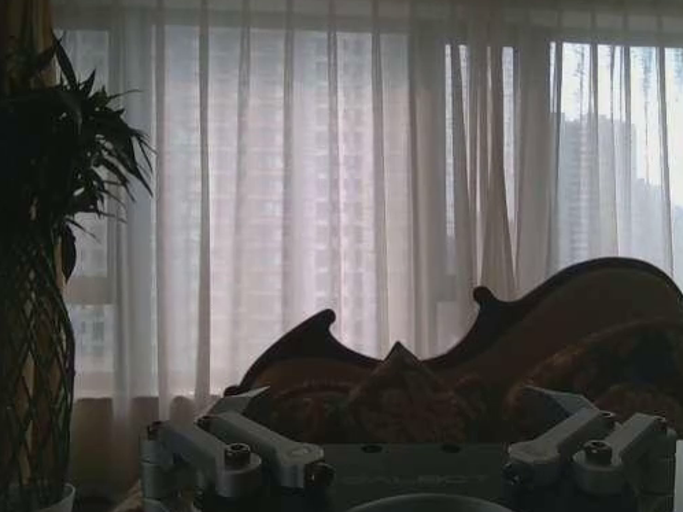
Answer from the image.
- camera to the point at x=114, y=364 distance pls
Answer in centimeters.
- 236.2 centimeters
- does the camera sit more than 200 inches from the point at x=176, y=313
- No
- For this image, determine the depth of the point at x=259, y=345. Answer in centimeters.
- 237.5 centimeters
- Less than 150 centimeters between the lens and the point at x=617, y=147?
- No
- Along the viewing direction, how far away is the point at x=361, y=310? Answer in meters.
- 2.414 meters
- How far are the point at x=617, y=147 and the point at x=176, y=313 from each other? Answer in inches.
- 86.1 inches
